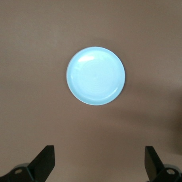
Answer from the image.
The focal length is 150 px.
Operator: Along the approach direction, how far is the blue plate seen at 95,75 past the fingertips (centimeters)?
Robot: 34.6 cm
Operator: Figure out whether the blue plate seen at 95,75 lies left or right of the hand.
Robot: Left
